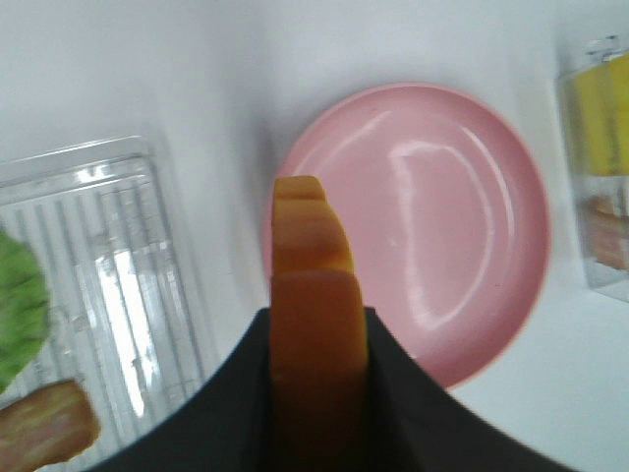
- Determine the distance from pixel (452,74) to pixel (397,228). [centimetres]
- About 12.1cm.
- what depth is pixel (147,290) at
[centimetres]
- About 30.7cm.
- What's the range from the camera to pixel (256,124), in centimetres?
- About 32.3cm.
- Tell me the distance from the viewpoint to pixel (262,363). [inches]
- About 3.5in.
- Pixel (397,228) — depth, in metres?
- About 0.345m.
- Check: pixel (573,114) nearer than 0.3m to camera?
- No.
